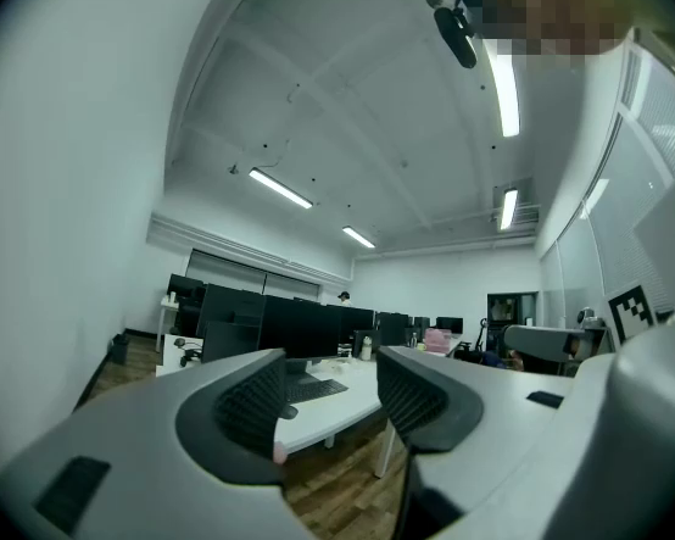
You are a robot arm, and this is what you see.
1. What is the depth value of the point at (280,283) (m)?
about 4.692 m
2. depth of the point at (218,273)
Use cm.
about 353.3 cm
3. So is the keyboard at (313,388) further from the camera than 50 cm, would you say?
yes
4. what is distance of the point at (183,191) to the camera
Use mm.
about 2664 mm
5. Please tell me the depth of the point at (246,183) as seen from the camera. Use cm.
about 333.3 cm
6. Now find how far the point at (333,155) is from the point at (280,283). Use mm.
about 3315 mm
